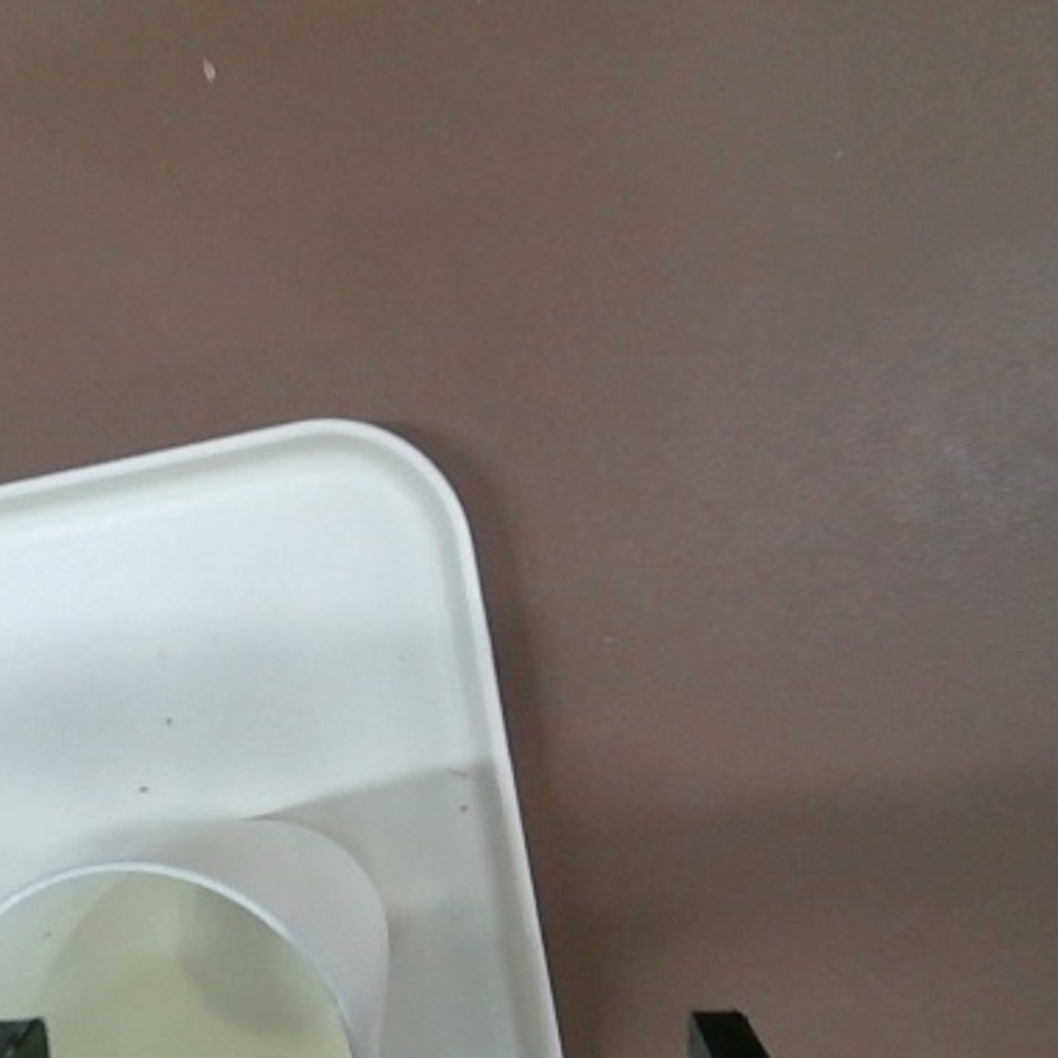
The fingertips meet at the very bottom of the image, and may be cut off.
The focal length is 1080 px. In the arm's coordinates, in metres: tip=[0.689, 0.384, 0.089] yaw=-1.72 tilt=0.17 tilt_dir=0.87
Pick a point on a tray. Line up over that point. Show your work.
Tray: pixel (101, 637)
Where the gripper would land: (449, 885)
Offset right in the picture ~ -0.084 m
Offset up in the picture ~ 0.058 m
Picture right, in the arm's axes = (cos(yaw), sin(yaw)) = (cos(-1.72), sin(-1.72)) = (-0.149, -0.989)
Picture up, in the arm's axes = (-sin(yaw), cos(yaw)) = (0.989, -0.149)
Move = offset right * picture right + offset up * picture up = -0.084 * (-0.149, -0.989) + 0.058 * (0.989, -0.149) = (0.070, 0.074) m
Target = tip + move = (0.689, 0.384) + (0.070, 0.074) = (0.759, 0.458) m
Distance to move = sqrt(0.070**2 + 0.074**2) = 0.102 m
Lined up before the move (within 0.02 m)? 0.102 >= 0.02, so no
